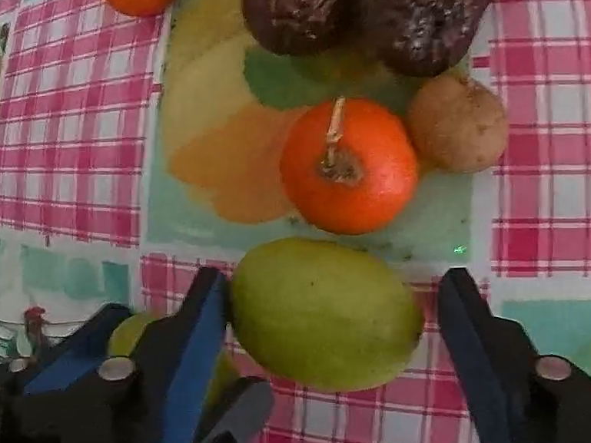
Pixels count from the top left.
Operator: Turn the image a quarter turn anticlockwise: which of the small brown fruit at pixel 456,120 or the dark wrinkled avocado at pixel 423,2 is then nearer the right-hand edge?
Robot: the small brown fruit
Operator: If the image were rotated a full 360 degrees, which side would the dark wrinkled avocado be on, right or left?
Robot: right
